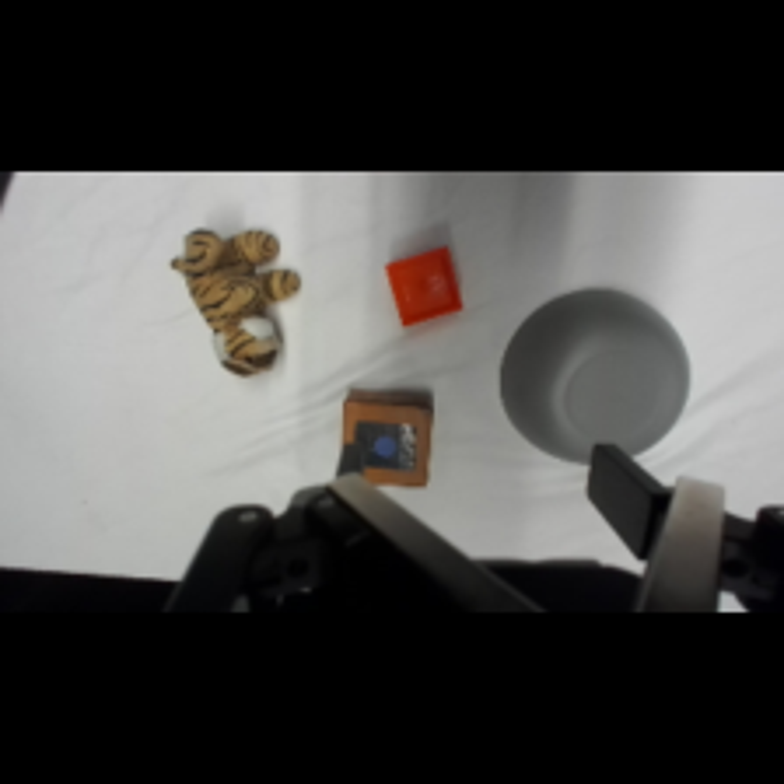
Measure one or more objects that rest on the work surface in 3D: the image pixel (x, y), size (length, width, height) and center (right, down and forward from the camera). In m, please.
1. gray bowl: [589, 369]; [0.156, 0.147, 0.067]; [0.183, -0.017, 0.398] m
2. tiger plush toy: [229, 292]; [0.135, 0.089, 0.062]; [-0.136, -0.091, 0.404] m
3. brown box: [362, 407]; [0.094, 0.088, 0.036]; [-0.003, 0.047, 0.444] m

